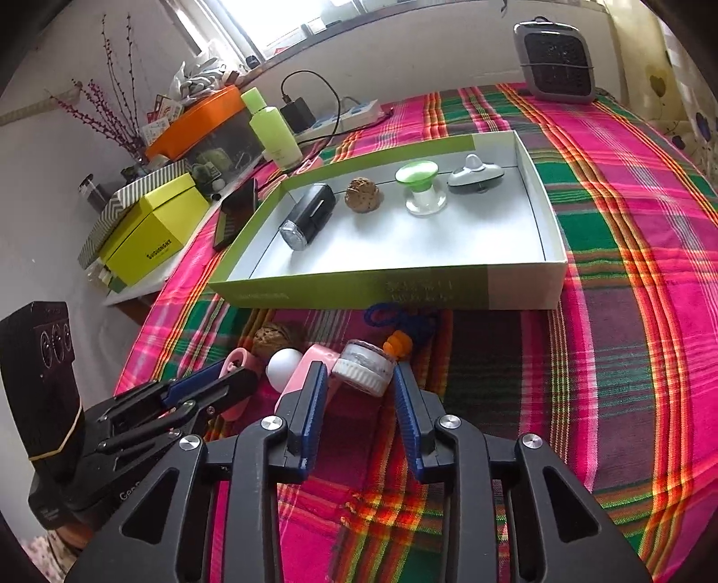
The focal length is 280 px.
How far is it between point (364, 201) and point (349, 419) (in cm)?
16.4

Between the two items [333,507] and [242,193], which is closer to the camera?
[333,507]

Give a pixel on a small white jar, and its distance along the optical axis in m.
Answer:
[365, 367], 0.117 m

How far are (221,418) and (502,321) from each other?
0.622ft

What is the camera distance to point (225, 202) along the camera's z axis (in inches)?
16.11

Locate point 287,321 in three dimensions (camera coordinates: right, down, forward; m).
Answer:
(-0.050, 0.015, 0.194)

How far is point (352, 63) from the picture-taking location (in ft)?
1.480

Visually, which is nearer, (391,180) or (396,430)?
(396,430)

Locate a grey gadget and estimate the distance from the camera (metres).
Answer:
[476, 174], 0.169 metres

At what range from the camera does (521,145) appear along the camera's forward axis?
0.484ft

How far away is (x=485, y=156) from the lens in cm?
19.0

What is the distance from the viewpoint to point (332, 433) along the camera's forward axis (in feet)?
0.429

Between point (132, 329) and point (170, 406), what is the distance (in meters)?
1.043

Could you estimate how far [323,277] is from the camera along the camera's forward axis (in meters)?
0.148

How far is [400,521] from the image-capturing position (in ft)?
0.295

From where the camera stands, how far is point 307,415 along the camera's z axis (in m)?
0.085

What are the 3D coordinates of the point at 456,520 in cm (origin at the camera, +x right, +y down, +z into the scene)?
(2.2, 4.8, 4.4)

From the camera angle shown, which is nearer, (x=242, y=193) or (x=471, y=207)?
(x=471, y=207)

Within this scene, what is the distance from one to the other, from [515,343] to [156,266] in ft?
2.023
